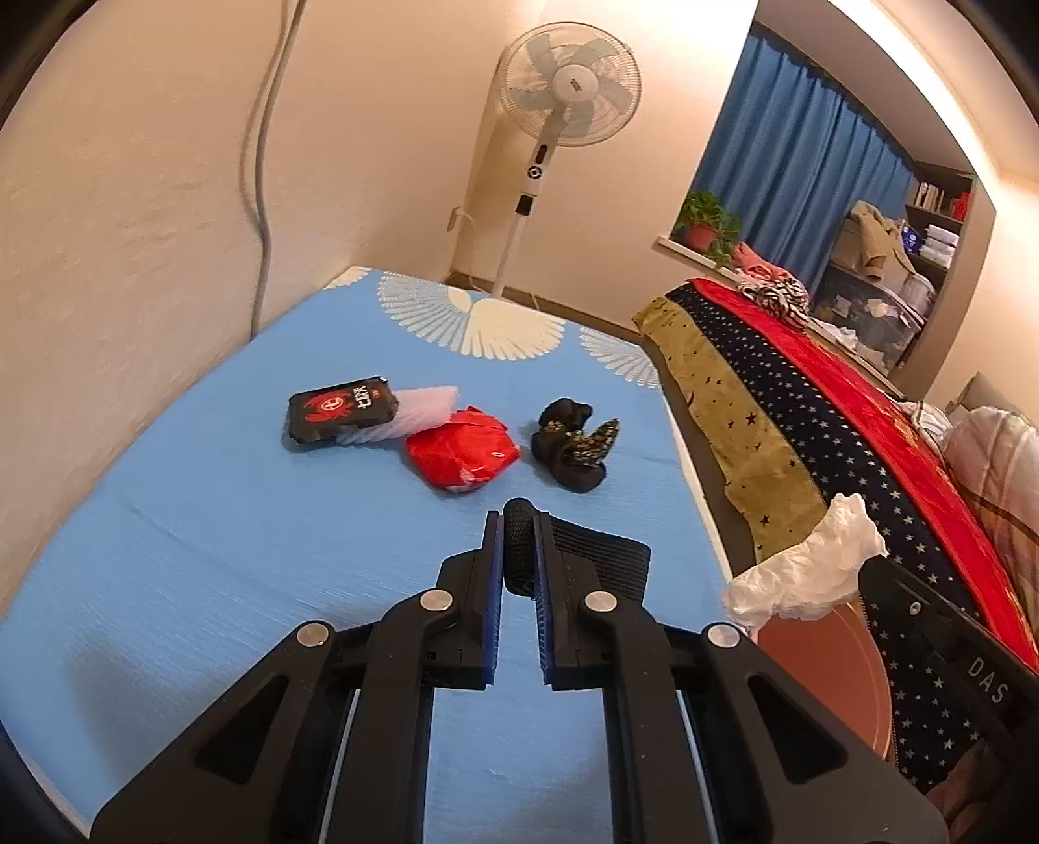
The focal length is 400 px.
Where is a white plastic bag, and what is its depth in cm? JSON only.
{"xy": [802, 582], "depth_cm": 14.9}
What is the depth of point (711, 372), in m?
0.794
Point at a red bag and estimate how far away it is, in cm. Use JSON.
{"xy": [460, 455], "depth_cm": 27.3}
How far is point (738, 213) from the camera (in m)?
1.820
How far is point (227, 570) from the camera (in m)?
0.166
